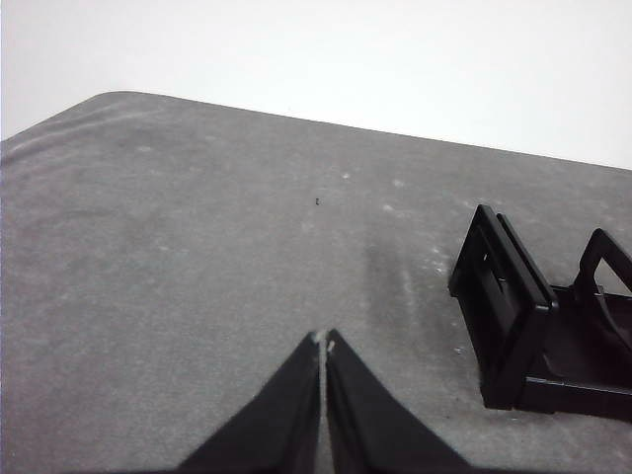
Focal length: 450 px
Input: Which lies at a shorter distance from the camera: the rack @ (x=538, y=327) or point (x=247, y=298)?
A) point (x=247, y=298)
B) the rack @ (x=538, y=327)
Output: B
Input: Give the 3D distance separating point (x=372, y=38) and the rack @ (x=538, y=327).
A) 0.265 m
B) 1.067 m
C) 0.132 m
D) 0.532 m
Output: D
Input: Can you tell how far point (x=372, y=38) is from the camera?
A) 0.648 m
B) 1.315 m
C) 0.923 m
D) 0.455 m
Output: A
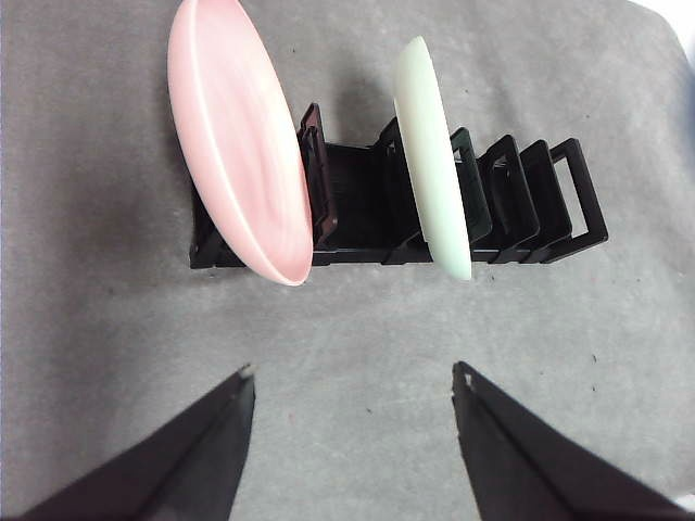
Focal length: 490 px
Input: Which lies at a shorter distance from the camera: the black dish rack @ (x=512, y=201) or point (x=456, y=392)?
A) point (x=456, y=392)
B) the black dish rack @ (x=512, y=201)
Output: A
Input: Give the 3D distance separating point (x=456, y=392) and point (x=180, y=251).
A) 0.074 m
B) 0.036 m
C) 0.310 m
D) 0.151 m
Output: C
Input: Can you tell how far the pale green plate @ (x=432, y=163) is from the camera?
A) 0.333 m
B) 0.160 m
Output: A
